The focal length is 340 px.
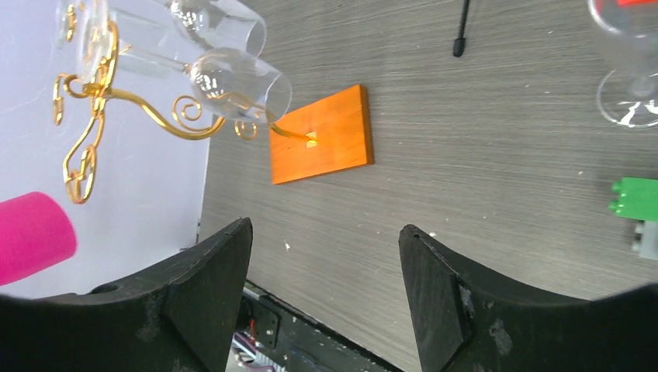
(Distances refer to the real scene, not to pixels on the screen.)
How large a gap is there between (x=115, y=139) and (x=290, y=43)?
0.441 metres

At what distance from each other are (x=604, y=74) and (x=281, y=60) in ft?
1.637

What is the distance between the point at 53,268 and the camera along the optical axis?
26.74 inches

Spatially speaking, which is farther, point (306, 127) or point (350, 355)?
point (306, 127)

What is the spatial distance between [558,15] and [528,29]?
2.8cm

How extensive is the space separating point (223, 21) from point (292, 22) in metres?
0.293

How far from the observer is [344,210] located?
20.73 inches

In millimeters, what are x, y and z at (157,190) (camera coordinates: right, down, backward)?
(-420, 8, -811)

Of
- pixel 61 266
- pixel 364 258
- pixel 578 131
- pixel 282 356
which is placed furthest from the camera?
pixel 61 266

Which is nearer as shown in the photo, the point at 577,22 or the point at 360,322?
the point at 577,22

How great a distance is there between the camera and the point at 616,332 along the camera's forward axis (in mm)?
40

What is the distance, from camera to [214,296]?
100 mm

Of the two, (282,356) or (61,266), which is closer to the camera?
(282,356)

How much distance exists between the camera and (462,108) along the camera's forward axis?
1.346 ft

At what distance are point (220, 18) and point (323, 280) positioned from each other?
40.0 centimetres

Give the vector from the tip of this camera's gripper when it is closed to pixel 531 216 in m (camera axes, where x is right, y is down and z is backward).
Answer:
(0.219, 0.015, -0.209)

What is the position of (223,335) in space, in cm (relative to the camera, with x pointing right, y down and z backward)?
(-3.5, 4.9, -11.0)

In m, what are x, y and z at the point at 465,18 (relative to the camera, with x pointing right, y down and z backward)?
(0.159, -0.200, -0.395)

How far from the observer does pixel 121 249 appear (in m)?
0.770

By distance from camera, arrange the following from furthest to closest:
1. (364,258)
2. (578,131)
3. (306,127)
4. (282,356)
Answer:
(282,356), (306,127), (364,258), (578,131)

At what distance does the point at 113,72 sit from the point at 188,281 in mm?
225

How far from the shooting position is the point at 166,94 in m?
0.792

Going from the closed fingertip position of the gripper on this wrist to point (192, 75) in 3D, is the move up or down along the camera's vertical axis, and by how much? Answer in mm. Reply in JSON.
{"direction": "up", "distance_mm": 121}

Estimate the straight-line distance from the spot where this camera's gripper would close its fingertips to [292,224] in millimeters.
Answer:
460

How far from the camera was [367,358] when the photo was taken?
48.8 cm

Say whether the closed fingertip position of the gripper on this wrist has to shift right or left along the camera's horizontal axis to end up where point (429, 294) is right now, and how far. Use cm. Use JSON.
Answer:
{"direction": "right", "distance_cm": 3.3}

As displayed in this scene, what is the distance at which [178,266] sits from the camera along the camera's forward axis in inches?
3.53
